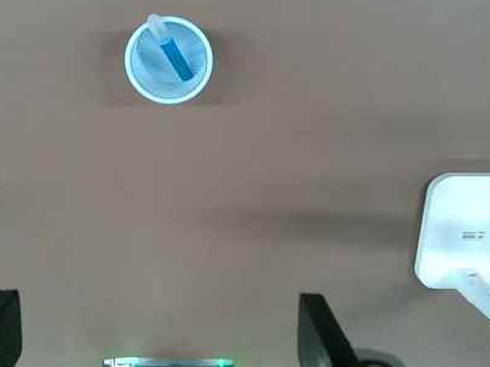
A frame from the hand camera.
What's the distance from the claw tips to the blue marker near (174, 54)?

15.3 inches.

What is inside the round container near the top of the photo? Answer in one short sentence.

A blue marker-like stick with a pale end is in the round container.

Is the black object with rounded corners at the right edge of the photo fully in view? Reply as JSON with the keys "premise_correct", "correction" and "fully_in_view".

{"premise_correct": false, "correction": "The object with rounded corners at the right edge is white, not black.", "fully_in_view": false}

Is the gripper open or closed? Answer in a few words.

Open, fingers apart

